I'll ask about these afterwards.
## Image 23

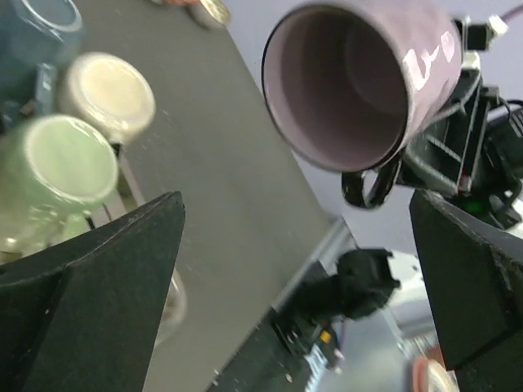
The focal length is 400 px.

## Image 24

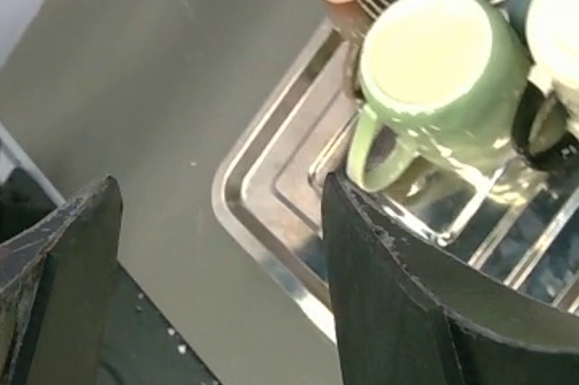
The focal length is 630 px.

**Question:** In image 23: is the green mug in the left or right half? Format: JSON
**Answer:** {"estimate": "left"}

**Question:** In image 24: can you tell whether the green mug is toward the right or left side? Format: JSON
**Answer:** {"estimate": "right"}

